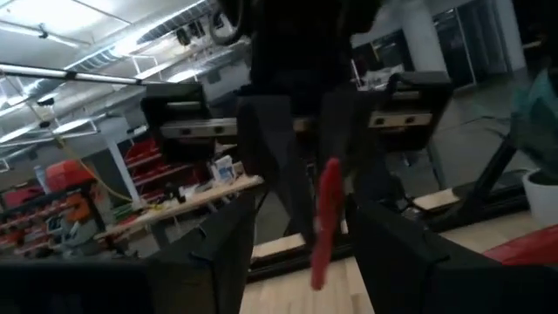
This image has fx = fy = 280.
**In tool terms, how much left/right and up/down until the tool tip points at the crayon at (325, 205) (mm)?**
right by 7, up by 1

